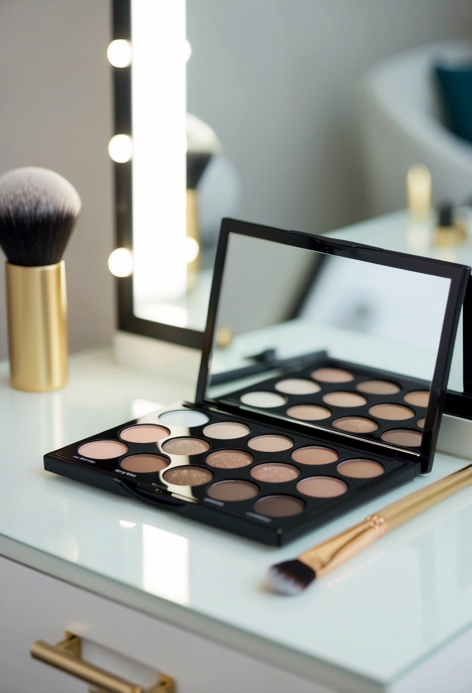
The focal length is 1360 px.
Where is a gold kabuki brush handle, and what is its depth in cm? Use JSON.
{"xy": [37, 326], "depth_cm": 73.8}
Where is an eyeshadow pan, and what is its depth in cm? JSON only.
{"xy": [233, 490], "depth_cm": 60.9}
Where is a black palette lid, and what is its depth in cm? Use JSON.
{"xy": [331, 335], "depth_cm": 71.5}
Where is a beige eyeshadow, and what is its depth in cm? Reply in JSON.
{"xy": [321, 487], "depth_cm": 61.3}
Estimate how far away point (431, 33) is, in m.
0.651
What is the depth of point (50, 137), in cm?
89.0
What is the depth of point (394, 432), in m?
0.655
